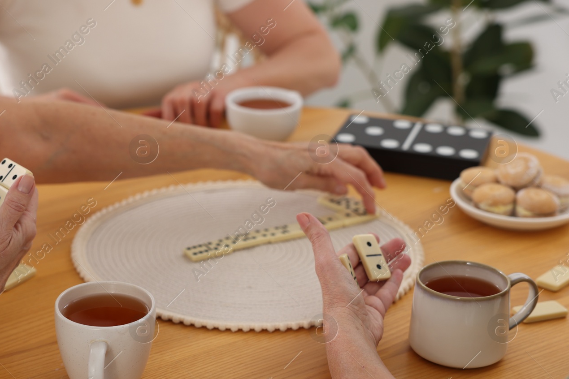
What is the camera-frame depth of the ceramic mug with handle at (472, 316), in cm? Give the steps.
Opposite edges: (412, 301), (537, 301)
True size parallel to the image plane: about 14.5 cm
Apparent size = 537 - 412 = 125 px
Focal length: about 650 px
Depth = focal length * true size / apparent size = 650 * 14.5 / 125 = 75.4 cm
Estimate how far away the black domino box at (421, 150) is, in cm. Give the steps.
Opposite edges: (332, 137), (485, 156)
True size parallel to the image plane: about 30.8 cm
Apparent size = sqrt((485 - 332)^2 + (156 - 137)^2) = 154 px
Depth = focal length * true size / apparent size = 650 * 30.8 / 154 = 130.0 cm
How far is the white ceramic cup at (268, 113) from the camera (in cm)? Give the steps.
Opposite edges: (225, 113), (301, 113)
True size parallel to the image plane: about 16.1 cm
Apparent size = 301 - 225 = 76 px
Depth = focal length * true size / apparent size = 650 * 16.1 / 76 = 137.7 cm
